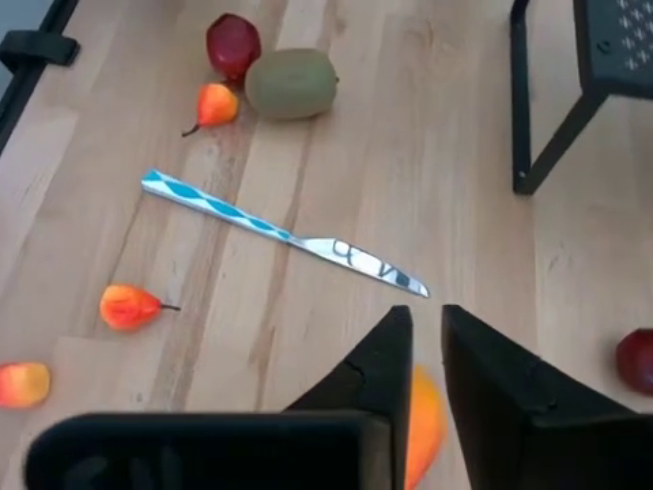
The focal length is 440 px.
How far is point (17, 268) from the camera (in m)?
0.30
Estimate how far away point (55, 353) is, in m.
0.29
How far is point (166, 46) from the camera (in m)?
0.39
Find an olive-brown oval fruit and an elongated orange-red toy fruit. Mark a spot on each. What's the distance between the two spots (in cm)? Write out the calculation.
Olive-brown oval fruit: pixel (290, 87), depth ≈ 33.5 cm
Elongated orange-red toy fruit: pixel (12, 387), depth ≈ 25.5 cm
Difference in the image plane ≈ 25.2 cm
Depth difference = 33.5 - 25.5 = 8.0 cm
Total distance = √(difference in the image plane² + depth difference²) = √(25.2² + 8.0²) = 26.4 cm
